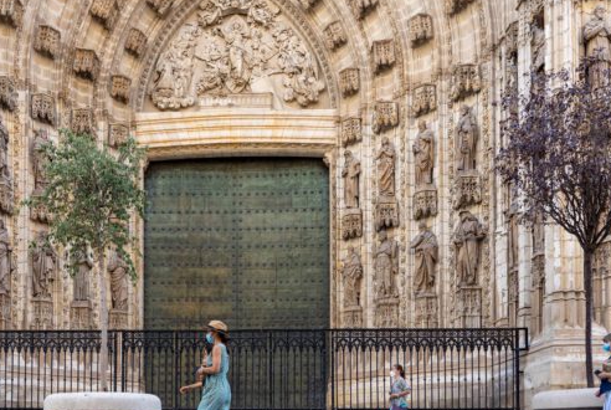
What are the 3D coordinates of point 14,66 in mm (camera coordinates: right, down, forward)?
(-5379, -2557, 27764)

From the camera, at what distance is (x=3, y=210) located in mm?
26962

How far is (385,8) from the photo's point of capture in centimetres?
2907

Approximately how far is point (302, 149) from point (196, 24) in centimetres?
352

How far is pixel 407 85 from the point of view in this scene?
94.0 feet

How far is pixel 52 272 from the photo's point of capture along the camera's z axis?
92.0 feet

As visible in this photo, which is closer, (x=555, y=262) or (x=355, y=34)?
(x=555, y=262)

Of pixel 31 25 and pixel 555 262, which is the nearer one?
pixel 555 262

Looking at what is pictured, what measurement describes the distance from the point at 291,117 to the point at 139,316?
16.3ft

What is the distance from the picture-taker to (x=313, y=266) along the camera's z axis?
30.1m

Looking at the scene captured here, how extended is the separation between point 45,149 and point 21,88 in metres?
4.76

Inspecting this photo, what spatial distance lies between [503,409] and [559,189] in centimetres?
572

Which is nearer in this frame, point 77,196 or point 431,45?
point 77,196

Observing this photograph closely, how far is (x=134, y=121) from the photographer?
30466 millimetres

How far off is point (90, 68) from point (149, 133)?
1964mm

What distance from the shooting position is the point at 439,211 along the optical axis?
27587 mm

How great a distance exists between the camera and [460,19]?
27759mm

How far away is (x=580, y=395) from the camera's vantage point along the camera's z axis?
16879 millimetres

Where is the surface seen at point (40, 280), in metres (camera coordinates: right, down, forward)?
(-4.86, 1.38, 27.64)

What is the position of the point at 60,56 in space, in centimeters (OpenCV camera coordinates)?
(-470, -284, 2881)

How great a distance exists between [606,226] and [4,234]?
12.4 metres
